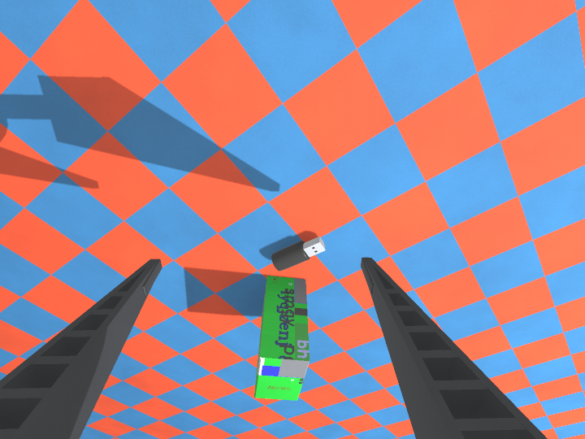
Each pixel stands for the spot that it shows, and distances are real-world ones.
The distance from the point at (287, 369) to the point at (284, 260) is 2.5 inches.
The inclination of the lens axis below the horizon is 54°.
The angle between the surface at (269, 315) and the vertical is 0°.
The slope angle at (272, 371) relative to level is 0°.
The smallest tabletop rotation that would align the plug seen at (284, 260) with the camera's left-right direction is 30°.
